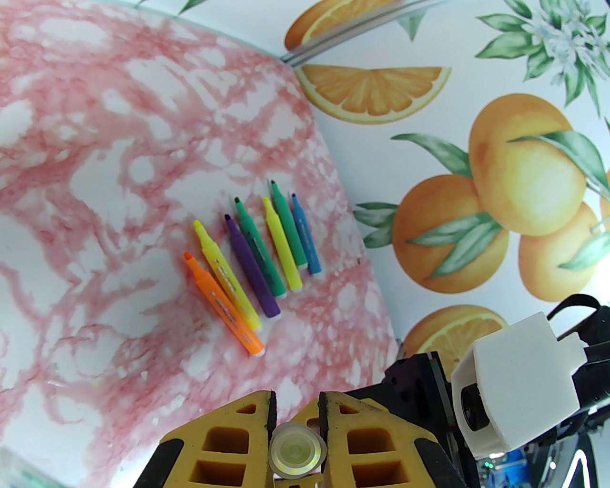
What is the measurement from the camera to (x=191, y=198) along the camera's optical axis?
0.295m

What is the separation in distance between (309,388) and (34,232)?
34.0cm

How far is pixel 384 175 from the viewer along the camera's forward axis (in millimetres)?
665

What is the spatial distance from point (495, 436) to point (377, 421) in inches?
1.73

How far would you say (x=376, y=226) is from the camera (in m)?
0.702

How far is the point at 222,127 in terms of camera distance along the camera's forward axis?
1.204ft

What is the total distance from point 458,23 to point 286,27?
37.2cm

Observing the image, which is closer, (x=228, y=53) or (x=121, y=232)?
(x=121, y=232)

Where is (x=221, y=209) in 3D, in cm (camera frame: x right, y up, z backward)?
(-7.8, 3.7, -33.0)

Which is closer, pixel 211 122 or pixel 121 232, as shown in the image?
pixel 121 232

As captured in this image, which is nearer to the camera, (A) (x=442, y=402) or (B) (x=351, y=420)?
(B) (x=351, y=420)

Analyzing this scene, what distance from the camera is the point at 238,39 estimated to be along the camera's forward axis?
50.1 centimetres

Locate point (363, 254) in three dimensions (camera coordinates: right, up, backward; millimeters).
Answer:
(140, -19, -671)

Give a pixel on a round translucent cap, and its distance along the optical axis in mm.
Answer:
[296, 451], 66 mm

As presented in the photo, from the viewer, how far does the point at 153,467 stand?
1.88 inches

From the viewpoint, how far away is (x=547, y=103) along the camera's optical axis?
45.8cm

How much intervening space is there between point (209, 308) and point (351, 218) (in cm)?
44.7

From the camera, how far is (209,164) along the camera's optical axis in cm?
33.2
